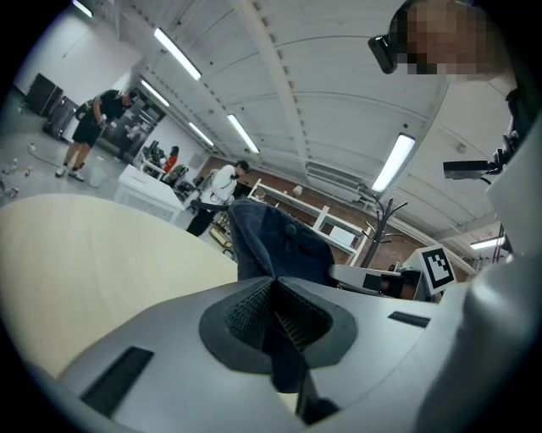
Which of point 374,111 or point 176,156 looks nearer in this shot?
point 374,111

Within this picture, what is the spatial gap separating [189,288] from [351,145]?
2633 mm

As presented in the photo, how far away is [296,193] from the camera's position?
3.126 metres

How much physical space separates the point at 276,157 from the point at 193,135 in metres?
3.674

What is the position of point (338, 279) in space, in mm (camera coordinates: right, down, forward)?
(95, 97, 166)

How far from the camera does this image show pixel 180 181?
3518 mm

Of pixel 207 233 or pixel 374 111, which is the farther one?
pixel 207 233

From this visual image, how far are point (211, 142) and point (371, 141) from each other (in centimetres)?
500.6

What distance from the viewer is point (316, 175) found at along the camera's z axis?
2893 mm

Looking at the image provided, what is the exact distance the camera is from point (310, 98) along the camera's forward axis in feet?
4.862

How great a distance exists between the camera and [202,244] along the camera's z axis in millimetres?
691

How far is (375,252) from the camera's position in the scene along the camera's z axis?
2.519m

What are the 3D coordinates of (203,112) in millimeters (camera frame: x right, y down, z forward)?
(-2159, -3132, 3077)

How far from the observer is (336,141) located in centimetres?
200.3

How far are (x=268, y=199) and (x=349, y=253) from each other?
8.667 feet

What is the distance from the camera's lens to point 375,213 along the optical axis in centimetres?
254.7

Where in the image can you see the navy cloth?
[275, 246]

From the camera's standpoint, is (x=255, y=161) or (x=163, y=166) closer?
(x=163, y=166)
